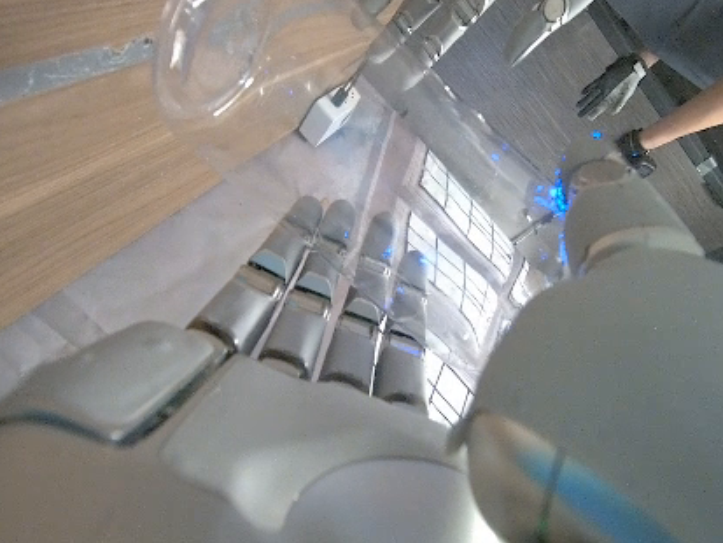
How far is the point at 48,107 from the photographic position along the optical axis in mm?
222

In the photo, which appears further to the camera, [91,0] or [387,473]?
[91,0]

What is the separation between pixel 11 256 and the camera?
289 mm

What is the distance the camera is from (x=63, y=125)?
0.788ft

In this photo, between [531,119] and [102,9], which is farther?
[531,119]

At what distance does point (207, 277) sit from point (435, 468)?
0.466 m

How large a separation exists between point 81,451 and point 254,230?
524mm

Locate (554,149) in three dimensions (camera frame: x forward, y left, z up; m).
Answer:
(1.872, -0.925, 0.536)

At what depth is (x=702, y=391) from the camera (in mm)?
46

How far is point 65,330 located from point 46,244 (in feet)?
0.352

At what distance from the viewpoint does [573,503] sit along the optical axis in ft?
0.153

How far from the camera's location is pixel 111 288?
42.3 cm

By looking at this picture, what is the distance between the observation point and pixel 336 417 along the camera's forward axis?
0.071 m

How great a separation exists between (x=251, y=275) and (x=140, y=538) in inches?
2.87

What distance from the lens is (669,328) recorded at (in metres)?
0.051

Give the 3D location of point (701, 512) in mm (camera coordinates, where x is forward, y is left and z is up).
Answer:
(42, -38, -25)

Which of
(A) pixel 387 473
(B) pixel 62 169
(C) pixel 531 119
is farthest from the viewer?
(C) pixel 531 119

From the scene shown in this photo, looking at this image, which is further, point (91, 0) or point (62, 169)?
point (62, 169)

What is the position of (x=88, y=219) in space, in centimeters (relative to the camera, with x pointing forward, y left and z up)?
(34.1, 23.4, 4.0)

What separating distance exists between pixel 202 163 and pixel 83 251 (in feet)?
0.506

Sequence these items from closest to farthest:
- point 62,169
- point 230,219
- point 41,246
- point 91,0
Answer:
point 91,0 < point 62,169 < point 41,246 < point 230,219

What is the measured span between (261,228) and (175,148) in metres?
0.200

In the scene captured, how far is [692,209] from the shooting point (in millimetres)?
1814
